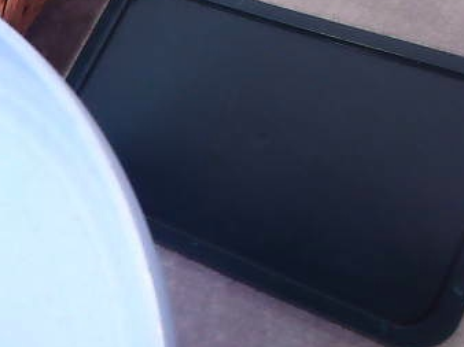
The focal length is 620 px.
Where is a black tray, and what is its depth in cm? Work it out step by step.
Location: (335, 163)
Opposite edges: (231, 274), (339, 25)
Size in pixels = √((339 − 231)² + (274 − 25)²) = 271 px
Real size ≈ 16.2 cm
Distance = focal length × real size ÷ size in pixels = 620 × 16.2 ÷ 271 = 37.1 cm
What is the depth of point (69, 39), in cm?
41.5
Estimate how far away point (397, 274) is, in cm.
31.7
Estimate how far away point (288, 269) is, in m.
0.33
